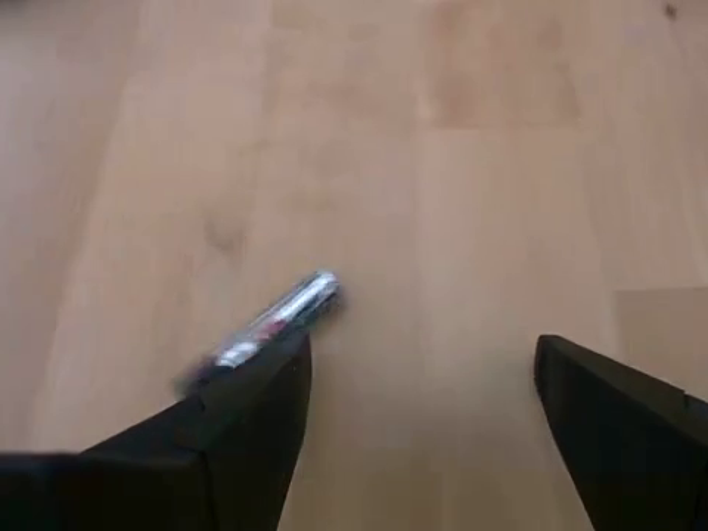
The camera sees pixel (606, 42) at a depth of 135mm.
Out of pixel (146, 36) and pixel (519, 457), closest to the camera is pixel (519, 457).
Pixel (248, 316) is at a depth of 116mm.
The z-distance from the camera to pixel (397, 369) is 107mm.
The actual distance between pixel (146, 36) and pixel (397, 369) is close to 133mm.
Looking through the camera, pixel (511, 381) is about 102mm away.
